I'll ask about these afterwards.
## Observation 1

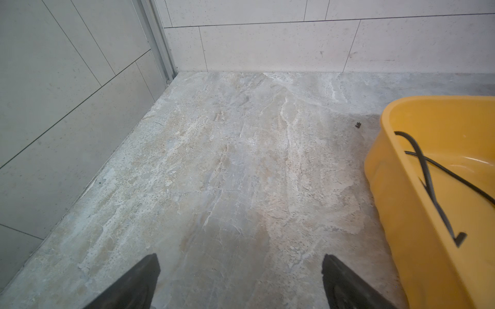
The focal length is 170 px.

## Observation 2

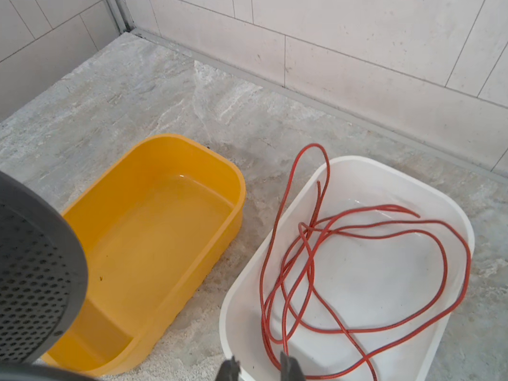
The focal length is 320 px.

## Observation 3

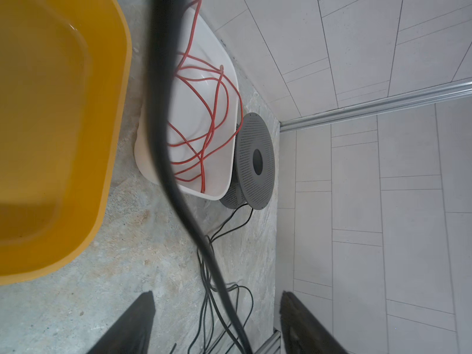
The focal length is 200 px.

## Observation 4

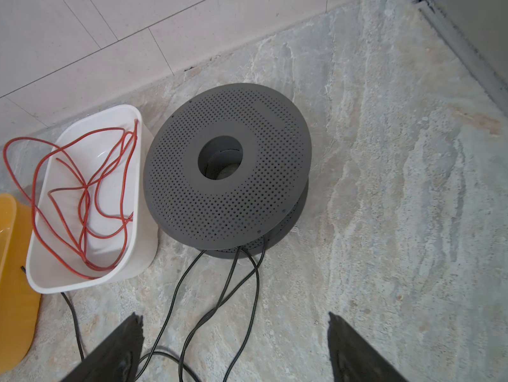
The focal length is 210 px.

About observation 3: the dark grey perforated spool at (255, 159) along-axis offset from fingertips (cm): 36.3
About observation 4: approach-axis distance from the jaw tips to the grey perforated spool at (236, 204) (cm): 13.4
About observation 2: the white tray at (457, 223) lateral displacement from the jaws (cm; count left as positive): -19.7
